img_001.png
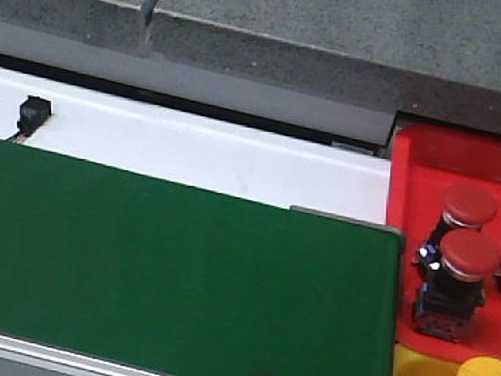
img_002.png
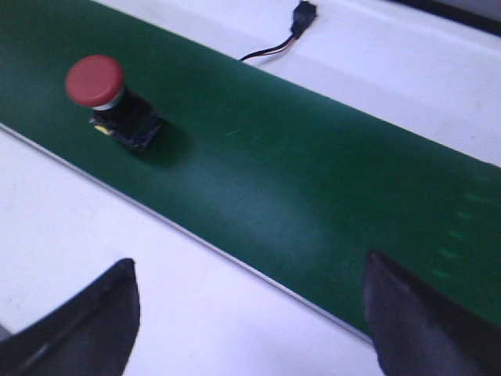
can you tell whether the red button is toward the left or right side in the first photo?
right
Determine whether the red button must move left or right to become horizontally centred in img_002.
right
